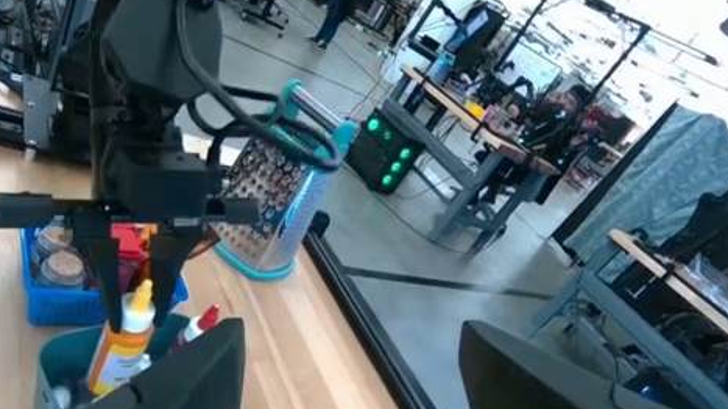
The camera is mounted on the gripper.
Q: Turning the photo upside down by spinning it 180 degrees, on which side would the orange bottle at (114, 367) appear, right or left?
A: right
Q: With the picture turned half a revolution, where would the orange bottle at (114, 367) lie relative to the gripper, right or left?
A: right
